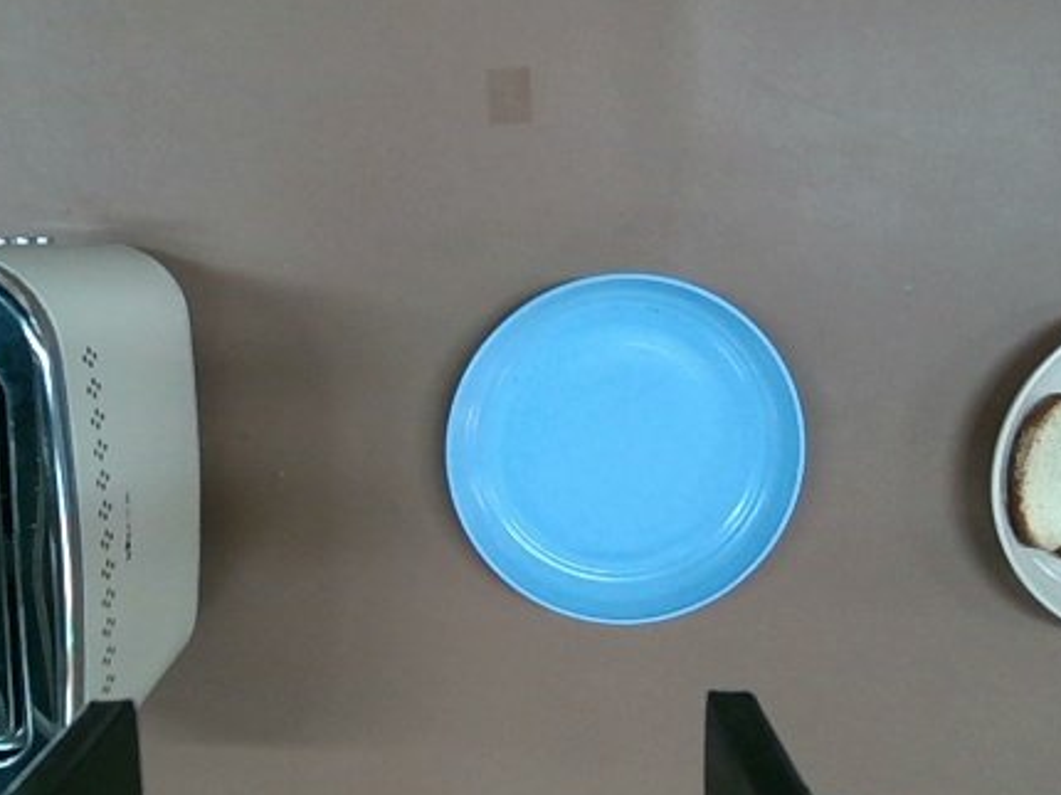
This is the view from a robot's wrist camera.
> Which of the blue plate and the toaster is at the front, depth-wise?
toaster
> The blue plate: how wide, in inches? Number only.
7.8
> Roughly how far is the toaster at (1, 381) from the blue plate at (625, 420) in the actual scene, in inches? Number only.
12.5
